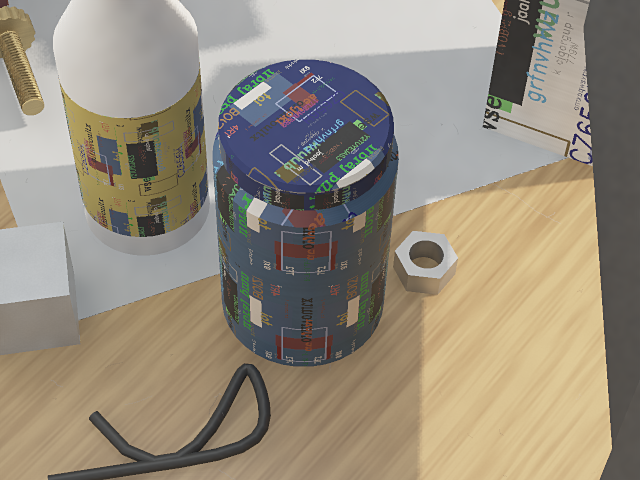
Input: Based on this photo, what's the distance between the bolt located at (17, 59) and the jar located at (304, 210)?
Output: About 24.0 centimeters.
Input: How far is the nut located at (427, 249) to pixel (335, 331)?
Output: About 8.1 centimeters.
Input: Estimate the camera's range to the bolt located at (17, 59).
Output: About 70.5 centimeters.
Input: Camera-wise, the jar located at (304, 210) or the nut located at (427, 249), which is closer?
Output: The jar.
